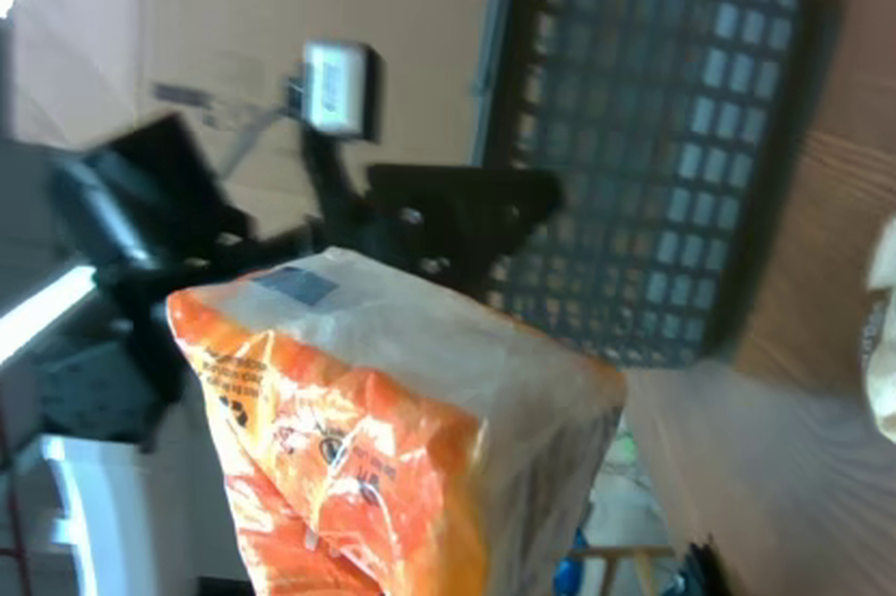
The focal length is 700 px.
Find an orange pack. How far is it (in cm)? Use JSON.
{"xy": [414, 422], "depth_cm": 7.0}
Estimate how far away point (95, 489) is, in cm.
39.5
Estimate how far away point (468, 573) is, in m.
0.069
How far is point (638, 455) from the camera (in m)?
0.825
